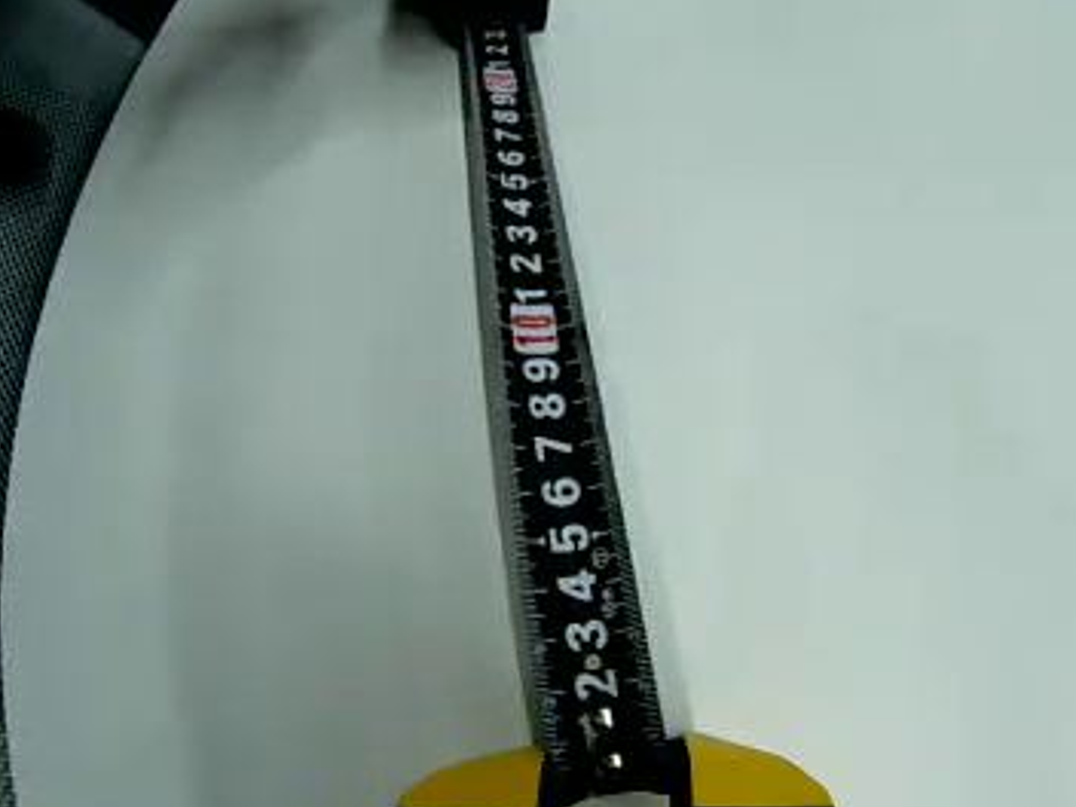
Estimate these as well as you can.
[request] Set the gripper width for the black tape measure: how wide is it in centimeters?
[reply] about 2.0 centimeters
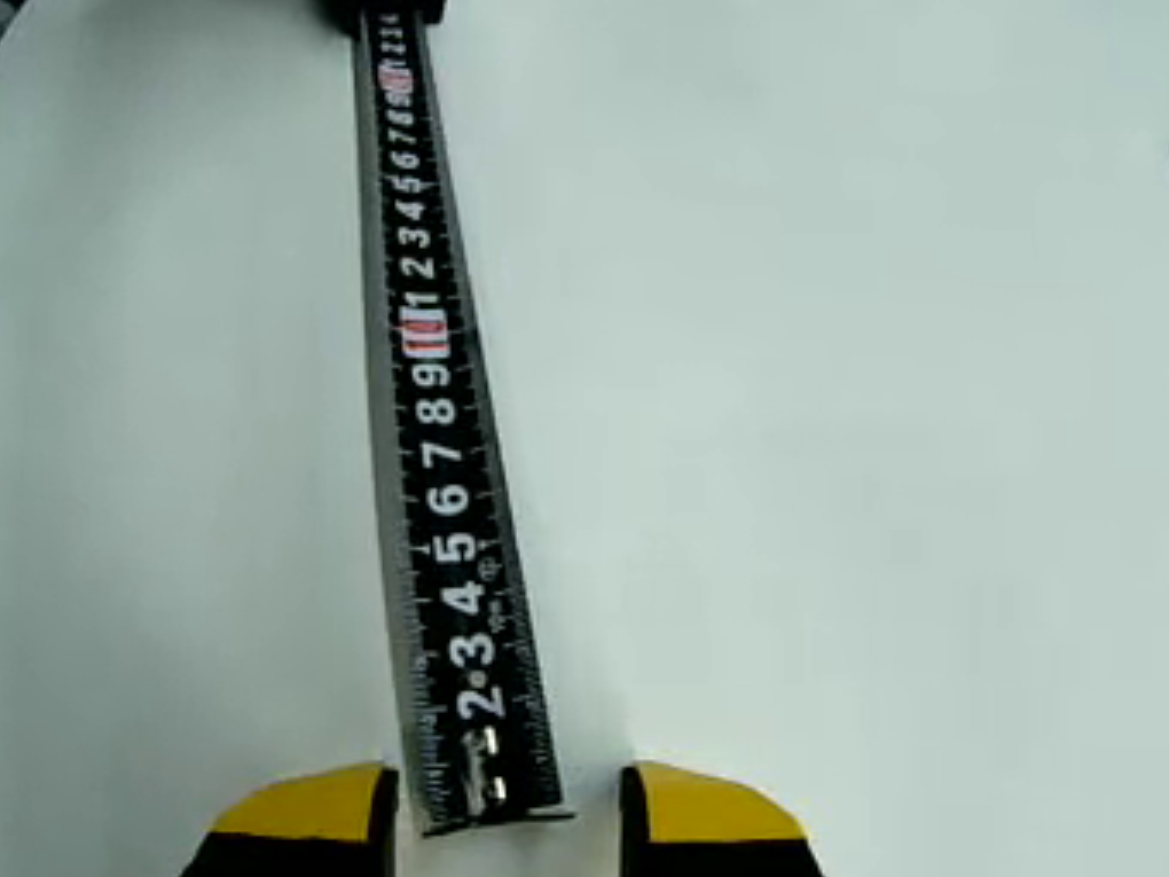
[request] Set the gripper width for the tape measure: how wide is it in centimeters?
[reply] about 2.7 centimeters
